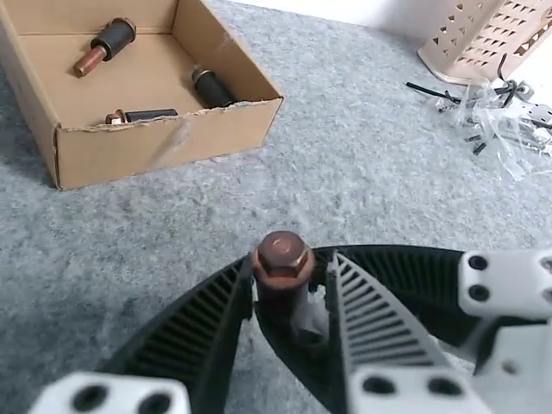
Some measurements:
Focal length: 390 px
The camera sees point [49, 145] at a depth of 202 millimetres.
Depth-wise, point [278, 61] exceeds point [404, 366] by 320 millimetres.
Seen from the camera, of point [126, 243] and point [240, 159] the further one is point [240, 159].
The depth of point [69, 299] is 190 millimetres.
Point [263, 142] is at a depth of 314 millimetres.
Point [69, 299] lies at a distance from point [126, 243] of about 41 millimetres.
